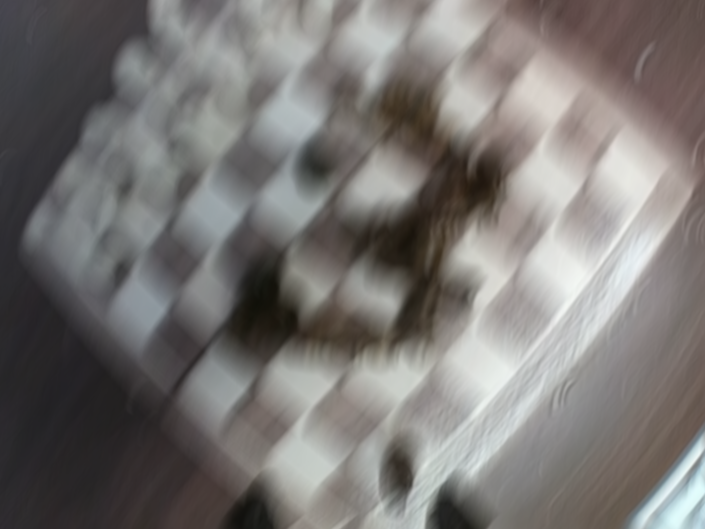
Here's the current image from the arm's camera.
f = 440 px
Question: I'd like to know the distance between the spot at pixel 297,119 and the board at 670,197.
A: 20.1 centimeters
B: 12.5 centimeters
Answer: A: 20.1 centimeters

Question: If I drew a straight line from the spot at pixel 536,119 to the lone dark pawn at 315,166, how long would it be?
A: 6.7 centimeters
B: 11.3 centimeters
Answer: B: 11.3 centimeters

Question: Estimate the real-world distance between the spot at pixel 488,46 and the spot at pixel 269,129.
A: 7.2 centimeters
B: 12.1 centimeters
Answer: B: 12.1 centimeters

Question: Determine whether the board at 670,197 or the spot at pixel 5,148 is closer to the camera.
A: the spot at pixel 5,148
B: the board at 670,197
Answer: B: the board at 670,197

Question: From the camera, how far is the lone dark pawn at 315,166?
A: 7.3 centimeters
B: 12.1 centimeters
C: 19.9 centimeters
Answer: C: 19.9 centimeters

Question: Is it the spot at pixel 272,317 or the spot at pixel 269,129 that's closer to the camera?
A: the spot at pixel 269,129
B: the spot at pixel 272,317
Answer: B: the spot at pixel 272,317

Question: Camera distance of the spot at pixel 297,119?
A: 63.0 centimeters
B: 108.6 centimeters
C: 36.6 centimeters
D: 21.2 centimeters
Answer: D: 21.2 centimeters

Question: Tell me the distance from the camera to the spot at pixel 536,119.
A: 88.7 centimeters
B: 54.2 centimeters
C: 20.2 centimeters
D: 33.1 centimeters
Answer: C: 20.2 centimeters

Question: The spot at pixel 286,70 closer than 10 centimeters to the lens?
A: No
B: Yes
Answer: A: No

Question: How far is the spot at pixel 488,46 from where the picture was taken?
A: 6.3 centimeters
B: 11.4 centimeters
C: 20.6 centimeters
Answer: C: 20.6 centimeters

